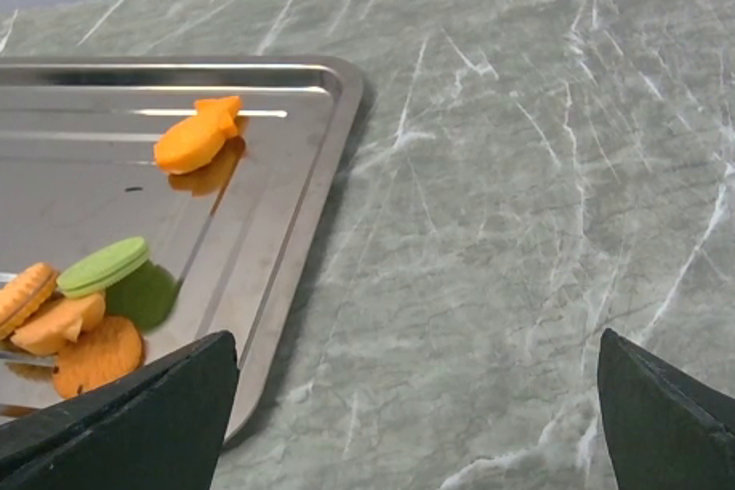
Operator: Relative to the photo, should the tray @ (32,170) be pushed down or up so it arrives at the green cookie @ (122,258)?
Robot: Down
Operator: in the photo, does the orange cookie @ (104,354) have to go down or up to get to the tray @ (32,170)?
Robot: Up
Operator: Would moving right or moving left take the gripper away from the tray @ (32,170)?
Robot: Right
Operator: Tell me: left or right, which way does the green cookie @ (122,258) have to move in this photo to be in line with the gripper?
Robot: Right
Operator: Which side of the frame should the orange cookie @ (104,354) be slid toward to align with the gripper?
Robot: Right
